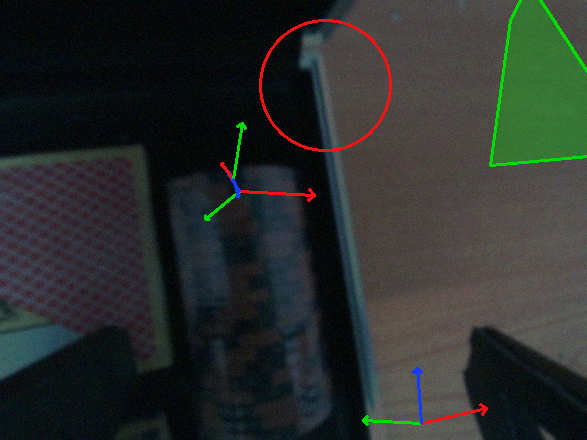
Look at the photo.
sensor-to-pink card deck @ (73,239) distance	9.4 cm
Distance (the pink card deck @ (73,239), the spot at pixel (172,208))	2.7 cm
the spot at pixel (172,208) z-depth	9.5 cm
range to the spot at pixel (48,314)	9.2 cm
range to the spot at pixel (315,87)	10.3 cm
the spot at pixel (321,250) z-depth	10.9 cm
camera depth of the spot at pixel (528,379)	6.6 cm
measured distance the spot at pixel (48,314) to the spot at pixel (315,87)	9.4 cm
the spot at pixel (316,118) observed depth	10.3 cm
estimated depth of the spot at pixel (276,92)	10.6 cm
